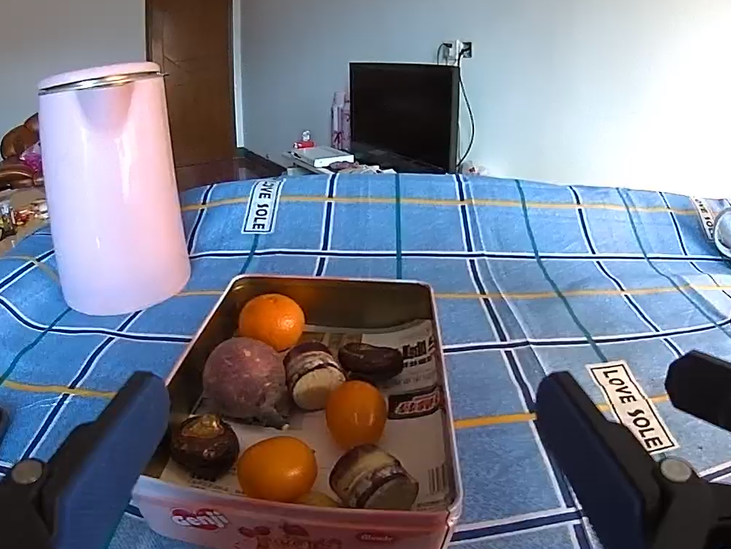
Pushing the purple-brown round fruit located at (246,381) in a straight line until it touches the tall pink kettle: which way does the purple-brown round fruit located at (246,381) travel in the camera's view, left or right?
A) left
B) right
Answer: A)
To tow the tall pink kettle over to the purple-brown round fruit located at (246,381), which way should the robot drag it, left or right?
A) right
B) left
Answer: A)
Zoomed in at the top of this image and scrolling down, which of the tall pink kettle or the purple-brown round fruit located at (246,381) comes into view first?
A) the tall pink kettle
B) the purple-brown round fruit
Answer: A)
